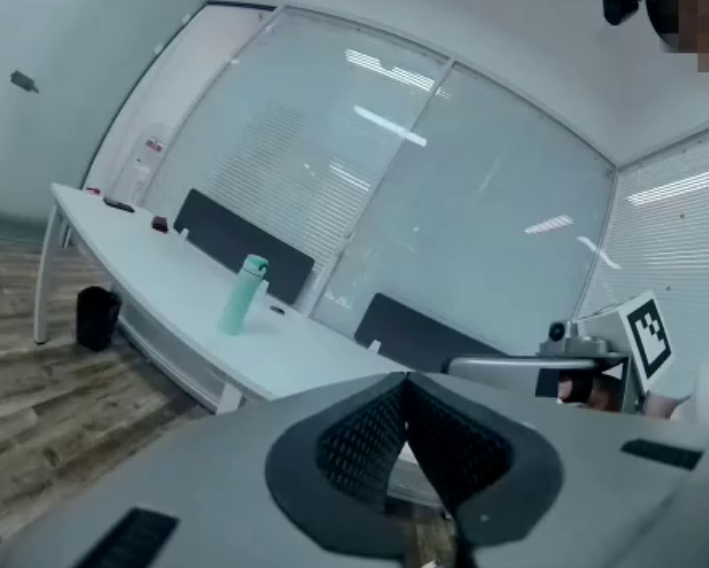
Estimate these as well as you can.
### how far between pixel x=277, y=370 and pixel x=611, y=293
(Unit: centimeters)
150.1 cm.

### Compute the depth of pixel x=597, y=168 in camera coordinates. (Unit: centimeters)
91.3 cm.

### distance camera pixel x=447, y=308
(Unit: centimeters)
108.5 cm.

### How do pixel x=277, y=370 and pixel x=594, y=97 compare, which is closer to the camera?
Pixel x=277, y=370.

### Of the cup at x=243, y=293 and pixel x=560, y=65, which one is farther from the camera?
Pixel x=560, y=65.

### What depth would a depth sensor at the camera report for pixel x=563, y=129, in centimeters?
92.9 cm.

### Estimate the real-world distance between the cup at x=243, y=293 and pixel x=563, y=129. (Unit: centimeters)
180.3 cm.

### how far away is pixel x=597, y=168 from pixel x=594, y=97
(Unit: centimeters)
55.5 cm.

